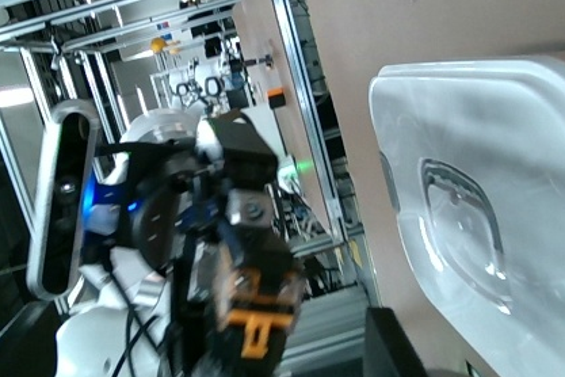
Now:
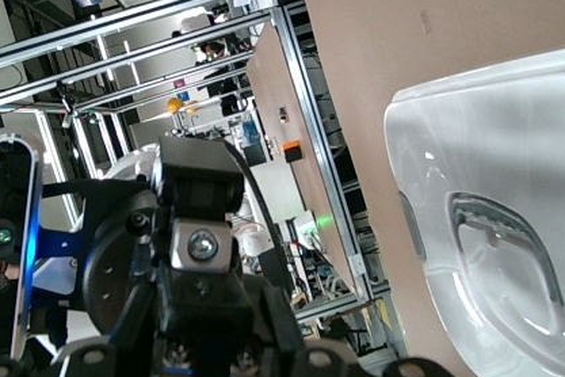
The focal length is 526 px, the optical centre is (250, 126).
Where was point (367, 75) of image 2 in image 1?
[354, 33]
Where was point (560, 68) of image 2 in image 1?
[511, 75]
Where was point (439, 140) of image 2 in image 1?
[417, 114]
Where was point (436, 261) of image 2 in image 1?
[408, 212]
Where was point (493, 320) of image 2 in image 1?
[451, 263]
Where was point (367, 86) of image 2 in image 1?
[354, 43]
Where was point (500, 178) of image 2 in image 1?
[463, 152]
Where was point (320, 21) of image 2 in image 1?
out of view
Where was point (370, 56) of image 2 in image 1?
[358, 15]
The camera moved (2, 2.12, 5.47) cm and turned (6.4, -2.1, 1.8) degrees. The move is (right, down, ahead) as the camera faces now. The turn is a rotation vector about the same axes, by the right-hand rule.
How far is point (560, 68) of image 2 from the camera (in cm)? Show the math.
In image 1: (511, 75)
Lens distortion: small
Corrected for the turn = (511, 75) rotated by (-6.4, 2.1, -1.8) degrees = (533, 125)
Parallax in y = 125 - 68 = 57 px
Pixels from centre = 125 - 126 = -1 px
Depth = (focal length * move down - pixels from centre * move ahead) / parallax = (526 * 2.12 - (-1) * 5.47) / 57 = (1115.12 - (-5.47)) / 57 = 1120.59 / 57 = 19.7 cm
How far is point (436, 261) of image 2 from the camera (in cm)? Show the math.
In image 1: (408, 212)
Lens distortion: small
Corrected for the turn = (408, 212) rotated by (-6.4, 2.1, -1.8) degrees = (437, 270)
Parallax in y = 270 - 261 = 9 px, too small to triangulate
Estimated depth ~ 38.9 cm
